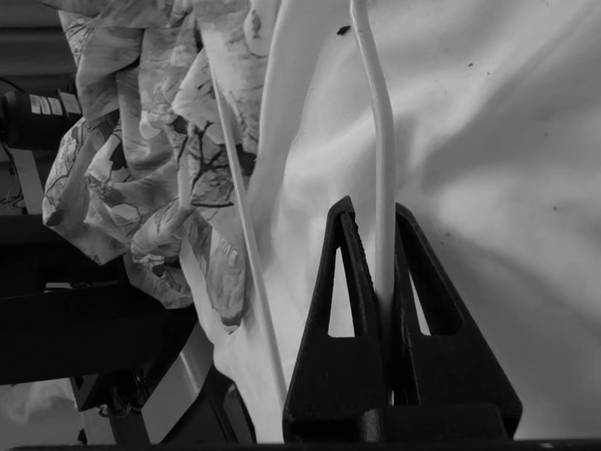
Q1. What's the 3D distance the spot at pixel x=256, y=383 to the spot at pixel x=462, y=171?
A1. 23.3cm.

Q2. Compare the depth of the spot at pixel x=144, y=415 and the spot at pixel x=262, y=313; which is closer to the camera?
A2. The spot at pixel x=262, y=313.

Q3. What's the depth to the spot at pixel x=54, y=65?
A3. 143.9cm.

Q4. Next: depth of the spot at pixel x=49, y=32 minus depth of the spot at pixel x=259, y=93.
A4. 122.5cm.

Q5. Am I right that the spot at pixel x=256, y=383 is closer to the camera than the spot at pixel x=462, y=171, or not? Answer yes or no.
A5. No.

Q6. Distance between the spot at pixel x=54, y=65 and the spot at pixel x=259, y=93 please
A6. 158.9cm.

